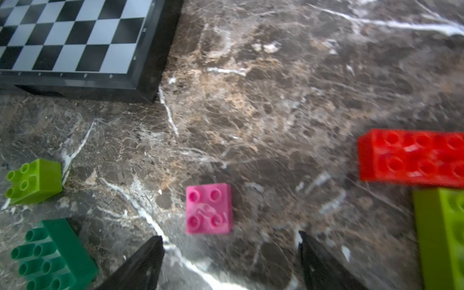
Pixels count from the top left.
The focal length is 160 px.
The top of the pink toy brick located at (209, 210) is 23mm above the countertop.
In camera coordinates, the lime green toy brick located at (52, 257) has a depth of 132mm.
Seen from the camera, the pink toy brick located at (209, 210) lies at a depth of 118mm.
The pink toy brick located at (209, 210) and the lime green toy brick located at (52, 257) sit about 138mm from each other.
